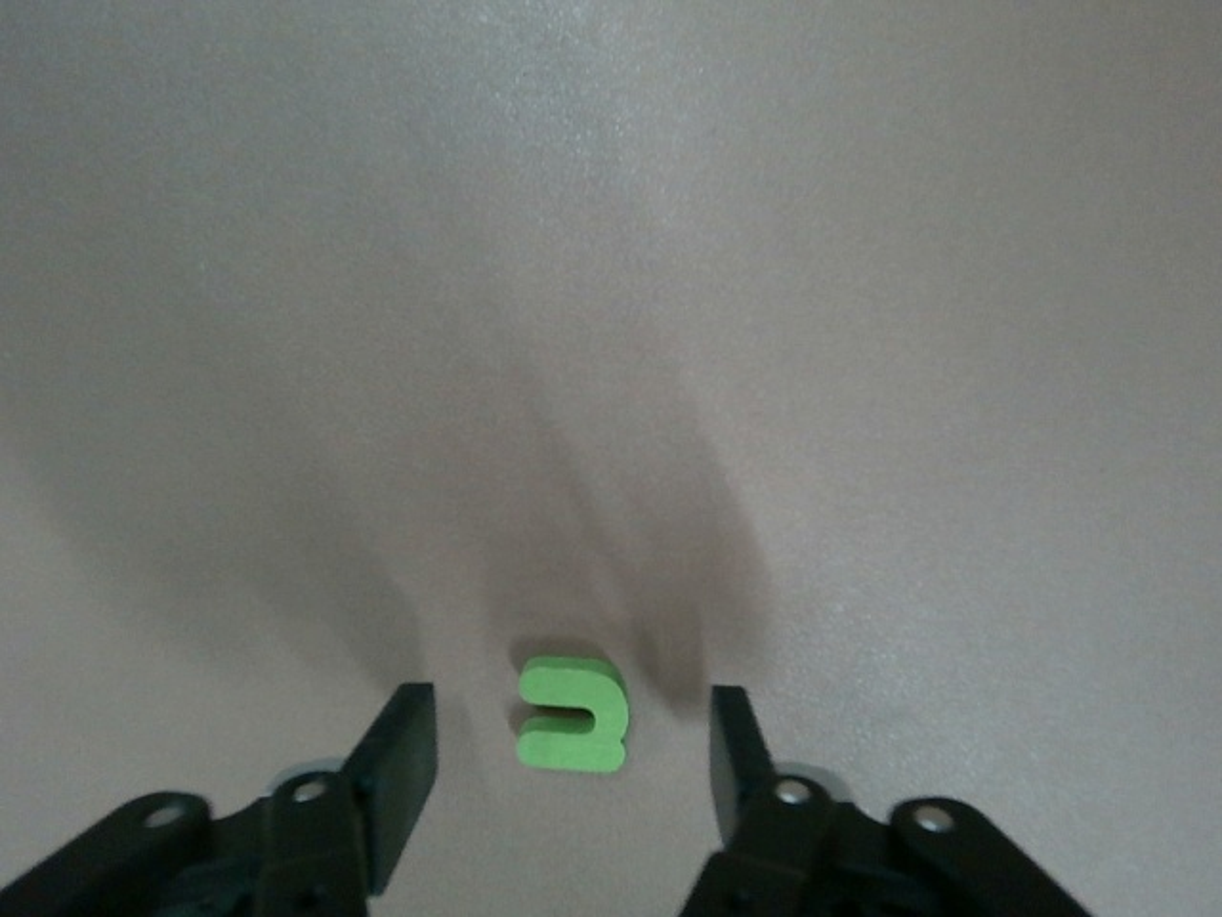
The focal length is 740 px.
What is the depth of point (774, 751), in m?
0.165
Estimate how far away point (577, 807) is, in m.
0.168
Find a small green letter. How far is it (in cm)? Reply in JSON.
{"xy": [583, 686], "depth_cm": 15.9}
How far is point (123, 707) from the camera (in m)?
0.168
